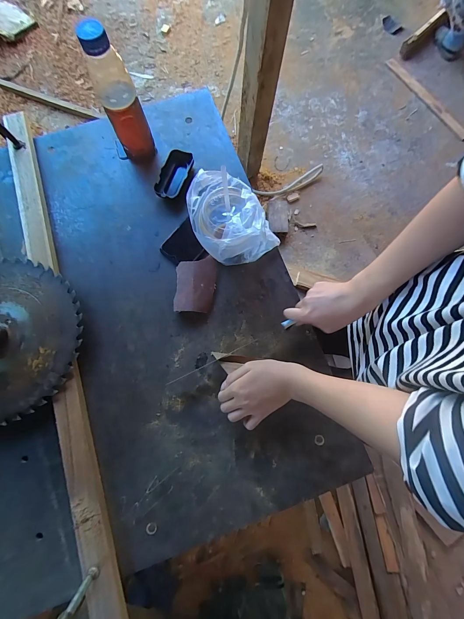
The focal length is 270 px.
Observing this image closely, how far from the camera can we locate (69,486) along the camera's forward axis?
43.3 cm

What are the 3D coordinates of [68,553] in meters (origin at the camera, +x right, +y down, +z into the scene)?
(-0.257, 0.386, 0.431)

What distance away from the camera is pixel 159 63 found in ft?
5.050

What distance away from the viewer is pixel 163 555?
42.6cm

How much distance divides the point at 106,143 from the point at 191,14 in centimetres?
176.3

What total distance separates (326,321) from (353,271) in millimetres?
987

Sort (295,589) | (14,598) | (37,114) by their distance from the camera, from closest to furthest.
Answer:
(14,598) < (295,589) < (37,114)

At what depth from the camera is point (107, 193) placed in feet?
1.859

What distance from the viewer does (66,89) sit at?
58.73 inches

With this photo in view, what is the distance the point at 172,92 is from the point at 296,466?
187.3cm

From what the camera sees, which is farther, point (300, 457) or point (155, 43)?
point (155, 43)

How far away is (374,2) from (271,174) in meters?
1.440

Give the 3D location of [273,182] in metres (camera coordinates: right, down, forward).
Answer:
(0.215, -0.654, 1.405)

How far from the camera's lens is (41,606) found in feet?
1.360

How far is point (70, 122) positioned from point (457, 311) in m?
1.924

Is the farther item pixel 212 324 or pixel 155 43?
pixel 155 43

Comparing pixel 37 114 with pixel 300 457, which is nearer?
pixel 300 457

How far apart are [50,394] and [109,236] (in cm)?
30.5

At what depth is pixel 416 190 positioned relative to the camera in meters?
1.401

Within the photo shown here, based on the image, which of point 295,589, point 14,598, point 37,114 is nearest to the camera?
point 14,598

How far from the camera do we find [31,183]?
547mm

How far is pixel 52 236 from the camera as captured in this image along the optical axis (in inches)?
21.13

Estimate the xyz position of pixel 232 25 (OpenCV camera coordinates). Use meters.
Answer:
(0.001, -1.623, 1.561)
